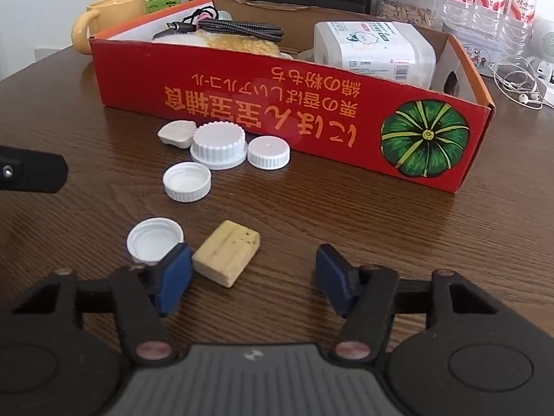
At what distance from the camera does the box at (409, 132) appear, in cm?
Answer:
19.9 centimetres
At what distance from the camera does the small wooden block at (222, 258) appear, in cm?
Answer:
15.5 centimetres
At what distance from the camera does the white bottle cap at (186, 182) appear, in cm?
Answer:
20.7 centimetres
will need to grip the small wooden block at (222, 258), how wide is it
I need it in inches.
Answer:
0.9 inches
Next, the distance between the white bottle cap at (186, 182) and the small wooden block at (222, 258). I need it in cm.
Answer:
6.8 centimetres
